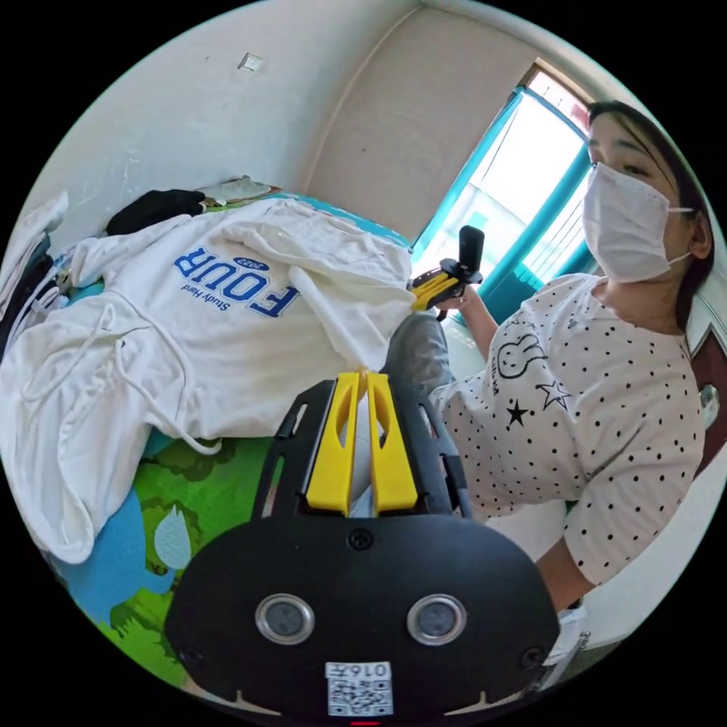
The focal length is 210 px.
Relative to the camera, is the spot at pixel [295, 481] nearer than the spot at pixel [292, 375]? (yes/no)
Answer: Yes.
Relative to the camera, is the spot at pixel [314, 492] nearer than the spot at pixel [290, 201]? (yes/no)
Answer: Yes.
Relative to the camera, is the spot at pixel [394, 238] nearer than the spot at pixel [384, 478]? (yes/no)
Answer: No.
